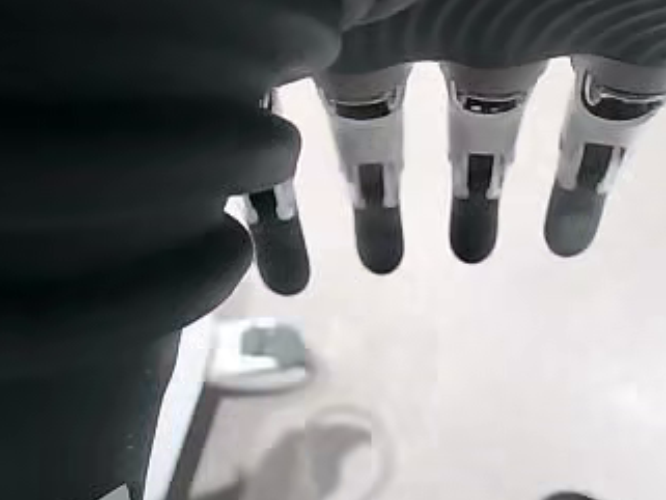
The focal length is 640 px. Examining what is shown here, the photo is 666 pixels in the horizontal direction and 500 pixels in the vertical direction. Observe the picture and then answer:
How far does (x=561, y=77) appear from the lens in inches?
26.00

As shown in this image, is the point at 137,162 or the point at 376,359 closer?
the point at 137,162

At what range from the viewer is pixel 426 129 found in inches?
27.97

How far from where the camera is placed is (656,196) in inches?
23.15

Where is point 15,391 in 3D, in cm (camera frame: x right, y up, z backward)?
(-2.3, -1.1, -5.0)

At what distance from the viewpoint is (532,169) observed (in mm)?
648

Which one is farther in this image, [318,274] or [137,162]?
[318,274]

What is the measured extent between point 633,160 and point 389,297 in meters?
0.280

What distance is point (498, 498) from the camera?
576 mm

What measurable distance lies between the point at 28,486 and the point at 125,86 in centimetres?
3.2

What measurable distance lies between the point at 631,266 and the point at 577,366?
0.356 ft

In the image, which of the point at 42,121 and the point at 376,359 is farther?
the point at 376,359

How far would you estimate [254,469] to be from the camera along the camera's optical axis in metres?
0.686

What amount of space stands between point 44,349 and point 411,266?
635 mm

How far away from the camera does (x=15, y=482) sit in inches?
2.06

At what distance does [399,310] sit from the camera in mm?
668

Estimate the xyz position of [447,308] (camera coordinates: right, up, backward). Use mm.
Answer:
(118, -61, -648)

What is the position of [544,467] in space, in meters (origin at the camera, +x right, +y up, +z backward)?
(0.201, -0.208, -0.566)

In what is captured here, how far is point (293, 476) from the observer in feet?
2.196

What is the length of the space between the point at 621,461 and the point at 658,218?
0.766 feet

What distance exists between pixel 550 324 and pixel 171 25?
0.601 meters
